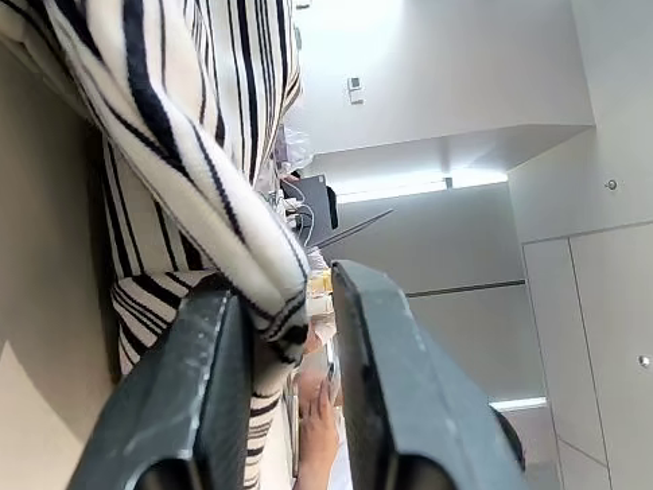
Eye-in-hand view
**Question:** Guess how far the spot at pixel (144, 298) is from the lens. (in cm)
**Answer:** 10.0 cm, roughly.

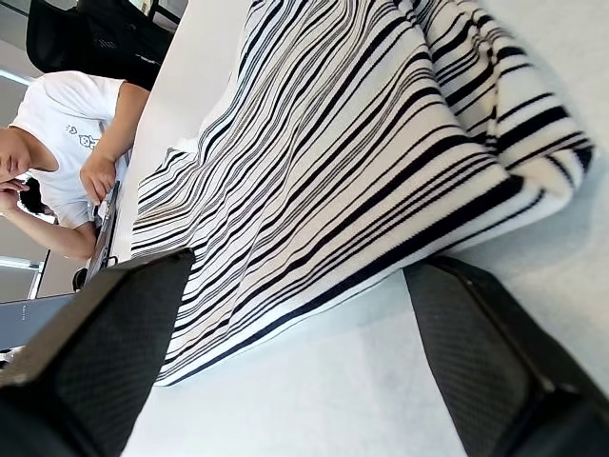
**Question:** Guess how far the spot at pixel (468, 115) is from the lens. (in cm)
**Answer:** 8.8 cm, roughly.

